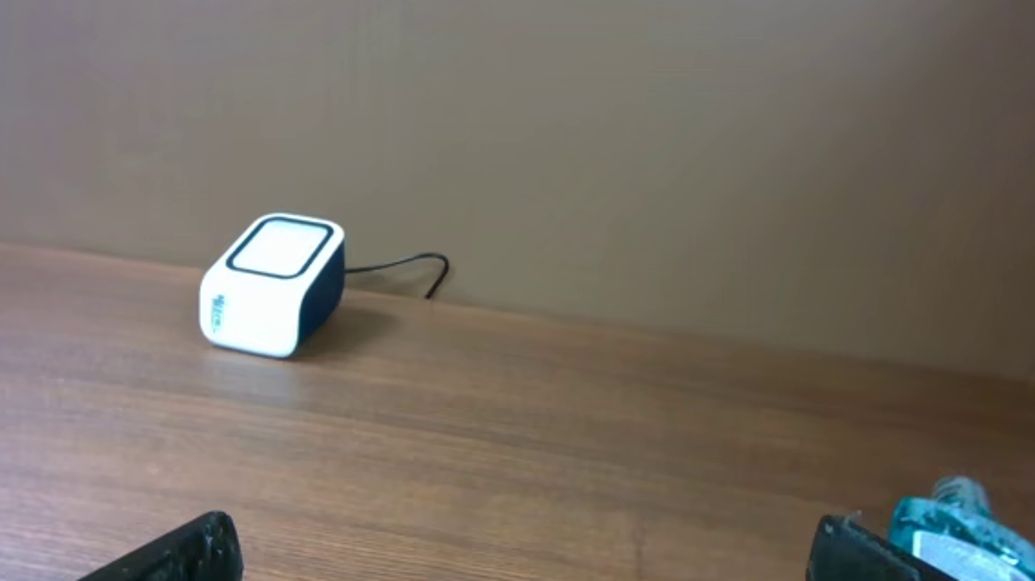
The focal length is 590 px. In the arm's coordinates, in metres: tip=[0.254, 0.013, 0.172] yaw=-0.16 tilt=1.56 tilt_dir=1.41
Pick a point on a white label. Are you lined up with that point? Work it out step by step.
White label: at (977, 567)
Spot straight below the gripper: below the picture
Error right in the picture ≈ 0.264 m
Error up in the picture ≈ 0.163 m
Picture right, in the arm's axes = (cos(yaw), sin(yaw)) = (cos(-0.16), sin(-0.16)) = (0.987, -0.159)
Picture up, in the arm's axes = (-sin(yaw), cos(yaw)) = (0.159, 0.987)
Move = error right · picture right + error up · picture up = 0.264 · (0.987, -0.159) + 0.163 · (0.159, 0.987) = (0.286, 0.119) m
Target = tip + move = (0.254, 0.013) + (0.286, 0.119) = (0.540, 0.132) m
Length of the move = √(0.286² + 0.119²) = 0.310 m
Lined up (within 0.02 m)? 0.310 ≥ 0.02, so no
